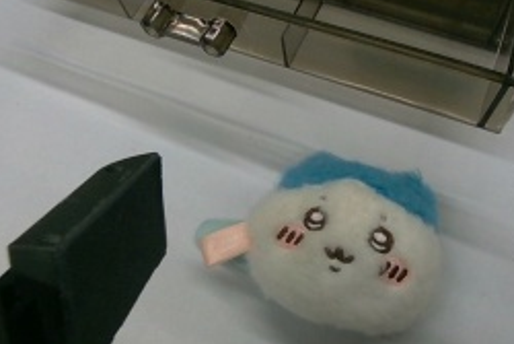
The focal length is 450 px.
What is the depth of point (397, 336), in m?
0.149
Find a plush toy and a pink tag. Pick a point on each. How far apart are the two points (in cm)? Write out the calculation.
Plush toy: at (336, 237), depth ≈ 13.1 cm
Pink tag: at (227, 244), depth ≈ 14.7 cm
Difference across the image ≈ 3.5 cm
Depth difference = 14.7 − 13.1 = 1.6 cm
Distance = √(difference across the image² + depth difference²) = √(3.5² + 1.6²) = 3.8 cm
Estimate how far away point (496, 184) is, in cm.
17.5
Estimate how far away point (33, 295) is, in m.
0.062
